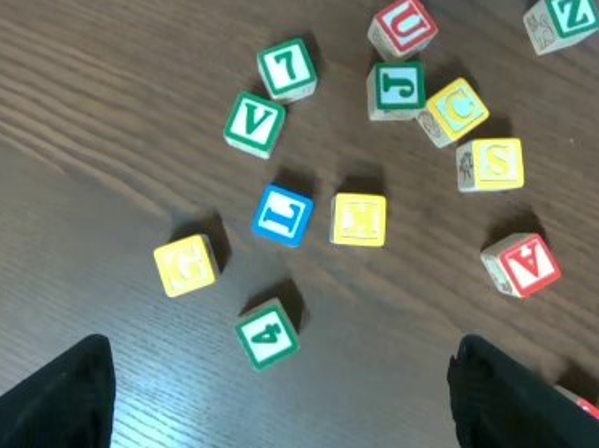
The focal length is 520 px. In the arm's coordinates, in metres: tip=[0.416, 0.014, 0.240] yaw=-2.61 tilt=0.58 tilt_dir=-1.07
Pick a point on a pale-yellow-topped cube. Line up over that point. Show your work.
Pale-yellow-topped cube: pixel (187, 264)
Going straight down, the gripper lands at: (267, 280)
Gap right in the picture ≈ -0.048 m
Gap up in the picture ≈ 0.011 m
Picture right, in the arm's axes = (cos(yaw), sin(yaw)) = (cos(-2.61), sin(-2.61)) = (-0.862, -0.507)
Picture up, in the arm's axes = (-sin(yaw), cos(yaw)) = (0.507, -0.862)
Move = gap right · picture right + gap up · picture up = -0.048 · (-0.862, -0.507) + 0.011 · (0.507, -0.862) = (0.047, 0.015) m
New position = tip + move = (0.416, 0.014) + (0.047, 0.015) = (0.463, 0.029) m
Length of the move = √(0.047² + 0.015²) = 0.049 m
Lined up before moving (within 0.02 m)? 0.049 ≥ 0.02, so no
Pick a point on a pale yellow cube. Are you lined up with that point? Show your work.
Pale yellow cube: pixel (490, 162)
Going straight down, the gripper lands at: (267, 280)
Gap right in the picture ≈ 0.134 m
Gap up in the picture ≈ 0.074 m
Picture right, in the arm's axes = (cos(yaw), sin(yaw)) = (cos(-2.61), sin(-2.61)) = (-0.862, -0.507)
Picture up, in the arm's axes = (-sin(yaw), cos(yaw)) = (0.507, -0.862)
Move = gap right · picture right + gap up · picture up = 0.134 · (-0.862, -0.507) + 0.074 · (0.507, -0.862) = (-0.078, -0.132) m
New position = tip + move = (0.416, 0.014) + (-0.078, -0.132) = (0.338, -0.118) m
Length of the move = √((-0.078)² + (-0.132)²) = 0.153 m
Lined up (within 0.02 m)? 0.153 ≥ 0.02, so no
